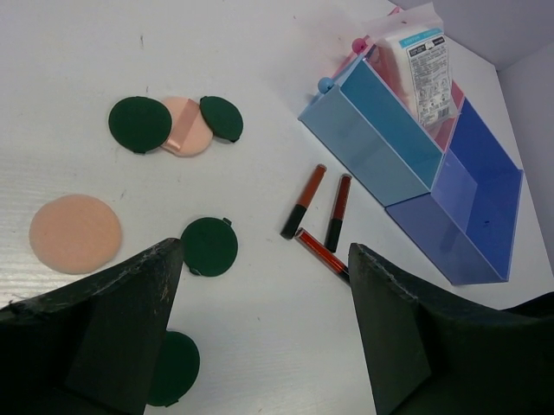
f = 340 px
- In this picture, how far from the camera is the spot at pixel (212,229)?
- about 0.309 m
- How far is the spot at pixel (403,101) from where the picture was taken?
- about 0.435 m
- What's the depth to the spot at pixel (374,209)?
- about 0.443 m
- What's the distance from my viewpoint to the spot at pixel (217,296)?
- about 0.301 m
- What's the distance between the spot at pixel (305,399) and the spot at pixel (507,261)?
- about 0.325 m
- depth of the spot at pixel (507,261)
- about 0.446 m
